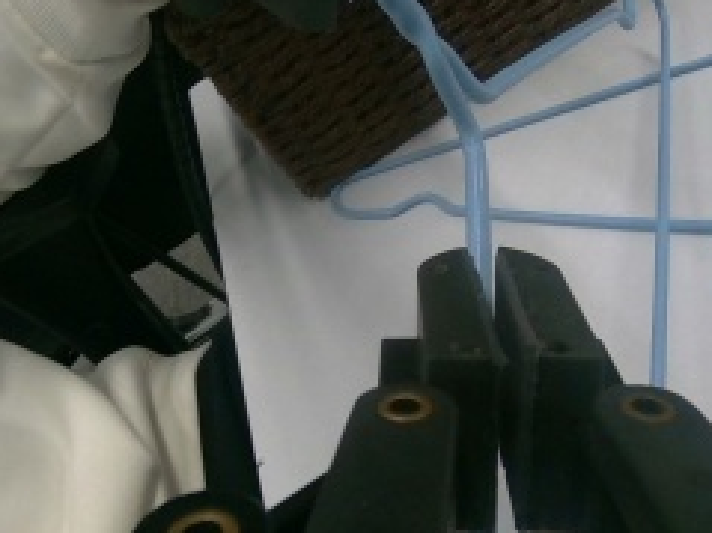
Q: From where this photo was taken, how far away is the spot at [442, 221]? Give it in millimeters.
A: Approx. 315 millimeters
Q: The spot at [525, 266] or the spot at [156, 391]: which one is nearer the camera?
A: The spot at [525, 266]
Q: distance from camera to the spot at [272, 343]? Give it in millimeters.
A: Approx. 330 millimeters
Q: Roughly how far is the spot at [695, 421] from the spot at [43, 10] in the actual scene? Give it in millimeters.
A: Approx. 334 millimeters
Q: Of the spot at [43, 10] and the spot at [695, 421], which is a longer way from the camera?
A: The spot at [43, 10]
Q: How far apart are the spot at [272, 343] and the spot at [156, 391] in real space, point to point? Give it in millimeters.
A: Approx. 118 millimeters
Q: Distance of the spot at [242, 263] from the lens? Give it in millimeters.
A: Approx. 384 millimeters
